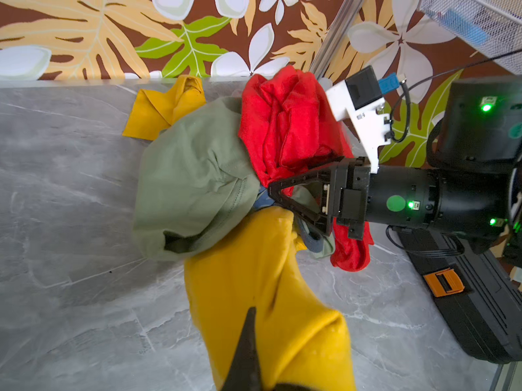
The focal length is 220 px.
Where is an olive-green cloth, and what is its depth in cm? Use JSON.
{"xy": [198, 182], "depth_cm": 24.1}
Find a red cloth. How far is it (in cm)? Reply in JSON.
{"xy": [290, 134], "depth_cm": 25.4}
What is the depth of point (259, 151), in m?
0.258
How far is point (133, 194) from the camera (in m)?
0.311
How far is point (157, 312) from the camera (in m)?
0.255
